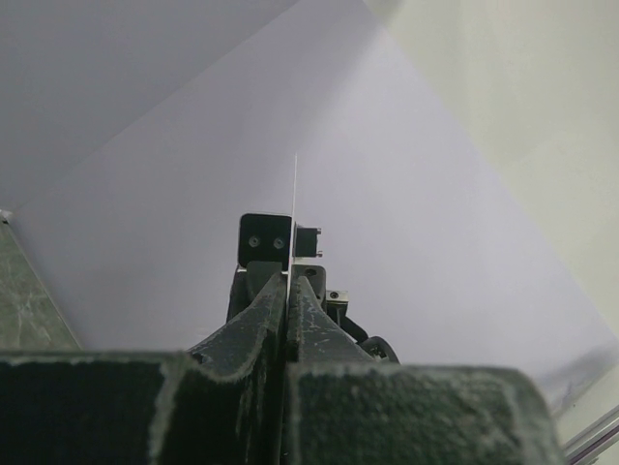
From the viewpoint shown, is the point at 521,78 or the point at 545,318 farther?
the point at 521,78

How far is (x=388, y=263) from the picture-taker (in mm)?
811

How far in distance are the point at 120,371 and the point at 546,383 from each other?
0.940m

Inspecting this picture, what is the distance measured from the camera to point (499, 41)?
86.4cm

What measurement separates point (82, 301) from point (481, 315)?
2.606ft

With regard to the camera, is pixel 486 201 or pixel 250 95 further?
pixel 250 95

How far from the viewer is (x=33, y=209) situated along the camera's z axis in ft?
2.912

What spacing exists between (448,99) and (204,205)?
0.544 m

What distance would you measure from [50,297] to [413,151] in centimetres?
76.6

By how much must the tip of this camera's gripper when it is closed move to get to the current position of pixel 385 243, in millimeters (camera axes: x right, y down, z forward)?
(155, 3, 667)

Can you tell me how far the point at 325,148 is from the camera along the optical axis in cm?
84.6

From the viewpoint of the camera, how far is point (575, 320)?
0.796 m

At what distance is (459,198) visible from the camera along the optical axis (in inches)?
32.26

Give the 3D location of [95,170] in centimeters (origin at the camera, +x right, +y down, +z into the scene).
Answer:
(-45.7, -13.1, 88.6)

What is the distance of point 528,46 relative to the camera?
2.824ft

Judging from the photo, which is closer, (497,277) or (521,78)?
(497,277)

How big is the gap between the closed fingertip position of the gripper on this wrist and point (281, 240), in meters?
0.163

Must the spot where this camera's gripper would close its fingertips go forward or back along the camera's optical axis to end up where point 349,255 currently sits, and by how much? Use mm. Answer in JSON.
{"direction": "forward", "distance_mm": 668}

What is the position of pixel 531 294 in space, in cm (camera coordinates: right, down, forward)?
(42.6, 11.8, 79.7)

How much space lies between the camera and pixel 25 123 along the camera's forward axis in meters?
0.715

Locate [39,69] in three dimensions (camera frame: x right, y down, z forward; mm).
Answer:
(-422, -255, 645)

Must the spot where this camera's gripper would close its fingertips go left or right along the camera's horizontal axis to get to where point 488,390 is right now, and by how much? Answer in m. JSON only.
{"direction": "right", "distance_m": 0.021}

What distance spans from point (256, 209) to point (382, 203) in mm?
251

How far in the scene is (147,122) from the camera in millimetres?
891

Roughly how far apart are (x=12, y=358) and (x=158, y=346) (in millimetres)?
861
